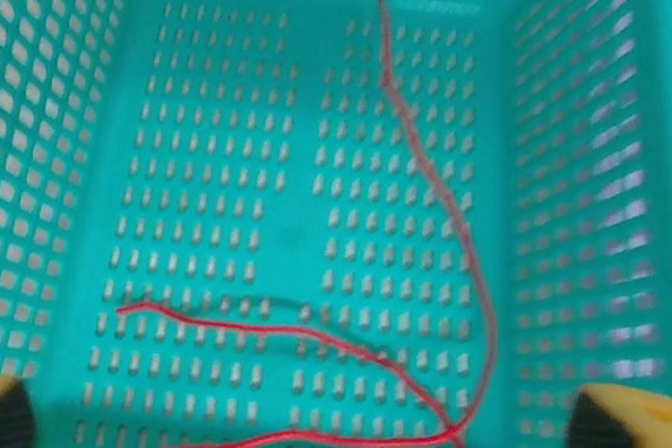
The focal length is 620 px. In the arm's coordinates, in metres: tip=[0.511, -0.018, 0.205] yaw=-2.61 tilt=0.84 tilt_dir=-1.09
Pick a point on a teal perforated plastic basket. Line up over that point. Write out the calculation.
Teal perforated plastic basket: at (5, 115)
Going straight down, the gripper lands at: (273, 424)
Error right in the image ≈ -0.105 m
Error up in the image ≈ 0.107 m
Image right, in the arm's axes = (cos(yaw), sin(yaw)) = (cos(-2.61), sin(-2.61)) = (-0.862, -0.507)
Image up, in the arm's axes = (-sin(yaw), cos(yaw)) = (0.507, -0.862)
Move = error right × image right + error up × image up = -0.105 × (-0.862, -0.507) + 0.107 × (0.507, -0.862) = (0.145, -0.039) m
New position = tip + move = (0.511, -0.018) + (0.145, -0.039) = (0.656, -0.057) m
Length of the move = √(0.145² + (-0.039)²) = 0.150 m
Lined up before moving (within 0.02 m)? 0.150 ≥ 0.02, so no
